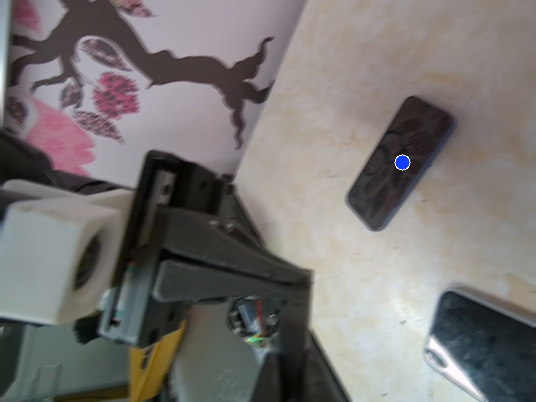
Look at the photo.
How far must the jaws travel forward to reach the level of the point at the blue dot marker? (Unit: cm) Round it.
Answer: 25 cm
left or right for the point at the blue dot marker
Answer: right
